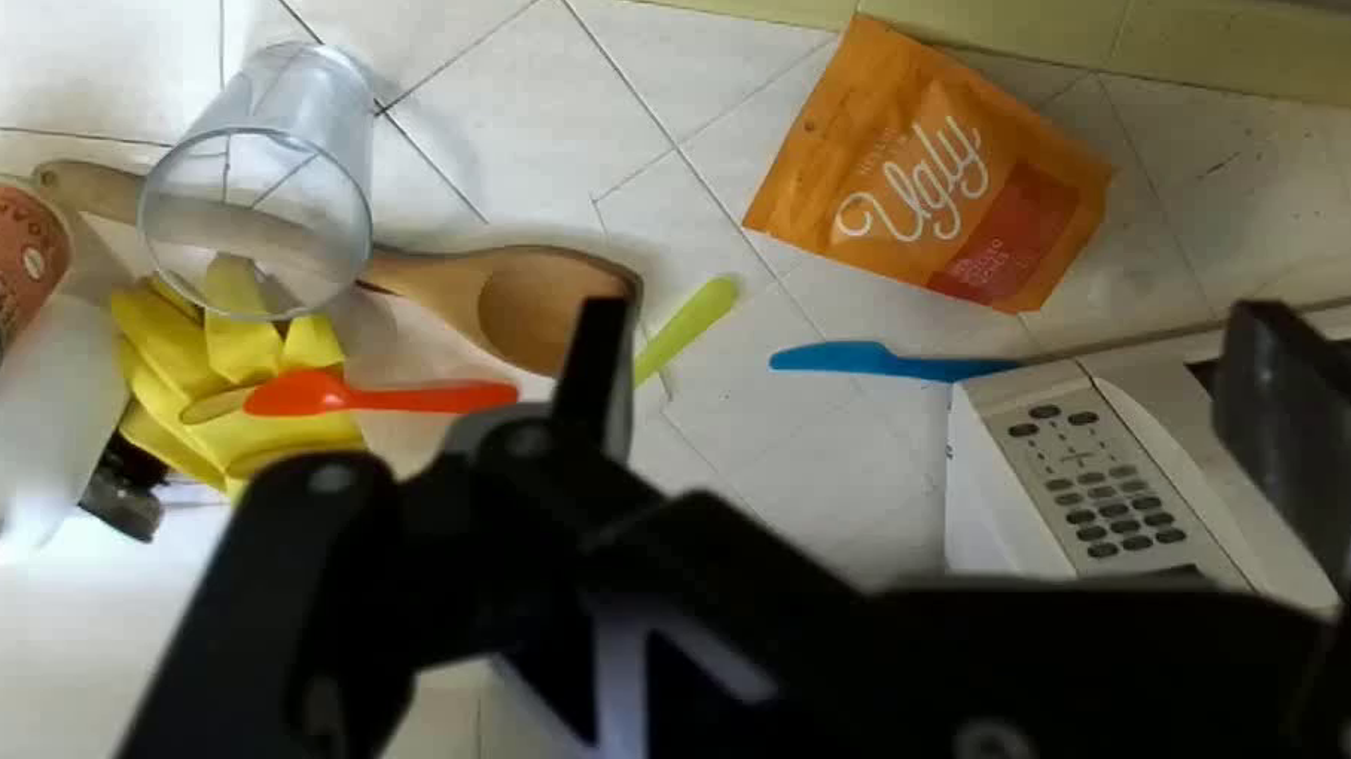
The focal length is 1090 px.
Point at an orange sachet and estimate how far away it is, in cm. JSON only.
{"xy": [927, 183], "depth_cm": 60.5}
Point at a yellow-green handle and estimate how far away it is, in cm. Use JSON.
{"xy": [716, 295], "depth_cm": 63.9}
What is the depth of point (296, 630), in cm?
8.8
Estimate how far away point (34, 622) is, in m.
0.671
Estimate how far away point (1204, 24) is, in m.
0.611
